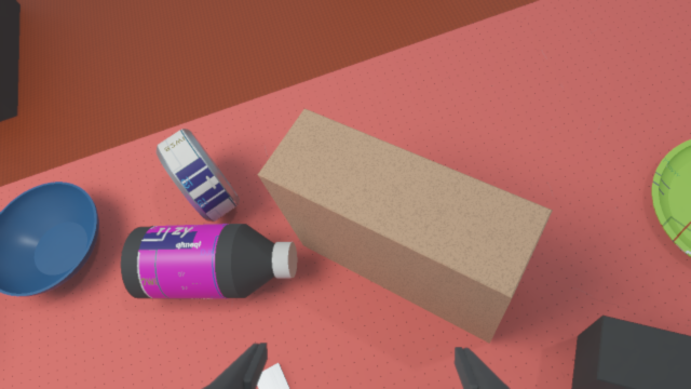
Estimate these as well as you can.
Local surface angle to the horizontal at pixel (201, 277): 44 degrees
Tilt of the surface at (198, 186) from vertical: 43 degrees
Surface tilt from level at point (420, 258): 89 degrees
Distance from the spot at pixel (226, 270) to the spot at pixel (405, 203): 17 centimeters
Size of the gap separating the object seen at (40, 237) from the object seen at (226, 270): 5 centimeters
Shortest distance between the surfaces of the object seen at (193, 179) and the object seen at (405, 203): 6 centimeters
